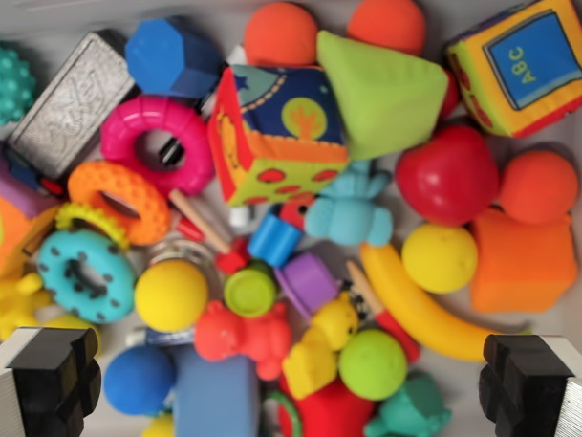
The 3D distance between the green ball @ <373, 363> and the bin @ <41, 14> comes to 14.9 in.
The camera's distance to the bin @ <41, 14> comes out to 13.6 in.
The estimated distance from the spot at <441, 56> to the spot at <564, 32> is 3.8 in.
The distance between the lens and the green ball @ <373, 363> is 16.9 in.
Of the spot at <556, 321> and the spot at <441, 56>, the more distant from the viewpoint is the spot at <556, 321>.
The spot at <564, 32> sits 12.7 in from the camera.
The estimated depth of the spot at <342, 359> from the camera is 17.5 in.
